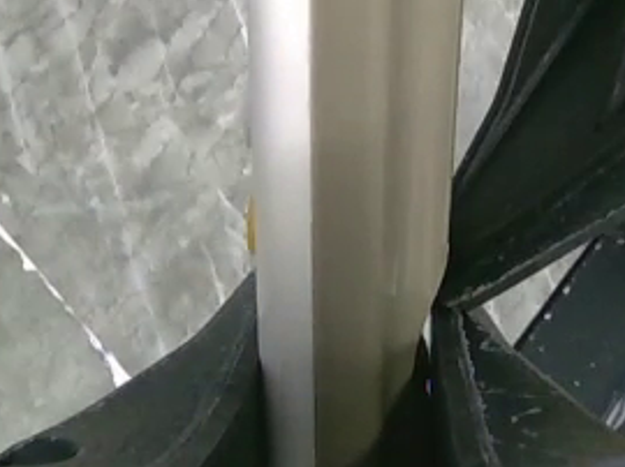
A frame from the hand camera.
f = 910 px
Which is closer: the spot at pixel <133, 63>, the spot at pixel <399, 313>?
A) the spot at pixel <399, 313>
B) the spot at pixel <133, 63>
A)
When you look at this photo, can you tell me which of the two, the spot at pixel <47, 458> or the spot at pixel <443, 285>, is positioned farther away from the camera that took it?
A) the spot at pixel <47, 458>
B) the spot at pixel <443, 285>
B)
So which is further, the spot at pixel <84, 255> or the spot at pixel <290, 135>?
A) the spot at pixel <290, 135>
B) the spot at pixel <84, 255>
B)
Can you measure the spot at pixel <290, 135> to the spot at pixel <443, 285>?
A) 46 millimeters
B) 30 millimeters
A)
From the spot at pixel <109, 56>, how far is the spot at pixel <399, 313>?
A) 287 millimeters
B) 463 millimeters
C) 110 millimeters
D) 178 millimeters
A)
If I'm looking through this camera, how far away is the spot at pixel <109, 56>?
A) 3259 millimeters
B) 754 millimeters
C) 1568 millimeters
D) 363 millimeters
D)
